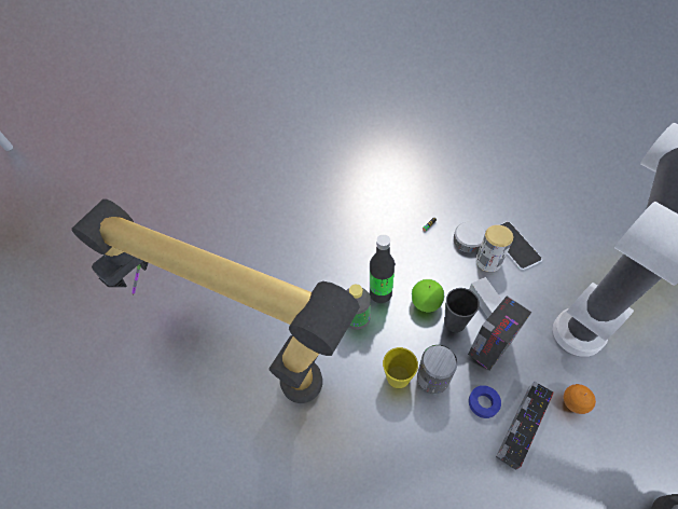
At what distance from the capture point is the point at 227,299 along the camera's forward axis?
1.16 m

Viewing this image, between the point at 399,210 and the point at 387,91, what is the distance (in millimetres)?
557

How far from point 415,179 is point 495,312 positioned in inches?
22.18

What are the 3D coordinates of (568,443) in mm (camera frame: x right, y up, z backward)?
(475, -392, -924)

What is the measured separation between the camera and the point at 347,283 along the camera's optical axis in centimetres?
116.8

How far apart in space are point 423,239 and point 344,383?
453mm

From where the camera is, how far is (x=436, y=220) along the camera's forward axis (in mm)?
1255

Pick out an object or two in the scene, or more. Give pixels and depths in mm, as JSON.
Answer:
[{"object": "can", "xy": [494, 248], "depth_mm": 1077}, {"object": "box", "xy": [498, 332], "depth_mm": 900}]

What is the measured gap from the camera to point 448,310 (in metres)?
0.99

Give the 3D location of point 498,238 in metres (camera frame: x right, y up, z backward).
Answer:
(0.383, 0.037, -1.073)

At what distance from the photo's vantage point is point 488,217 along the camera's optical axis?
126.4cm

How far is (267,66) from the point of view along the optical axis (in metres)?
1.73

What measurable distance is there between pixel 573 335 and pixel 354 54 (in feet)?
4.27

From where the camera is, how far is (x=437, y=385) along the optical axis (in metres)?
0.94

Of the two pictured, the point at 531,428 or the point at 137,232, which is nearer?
the point at 137,232

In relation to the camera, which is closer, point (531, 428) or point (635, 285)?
point (635, 285)

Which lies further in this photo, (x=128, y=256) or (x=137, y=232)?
(x=128, y=256)

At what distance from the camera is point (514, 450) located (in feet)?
2.91
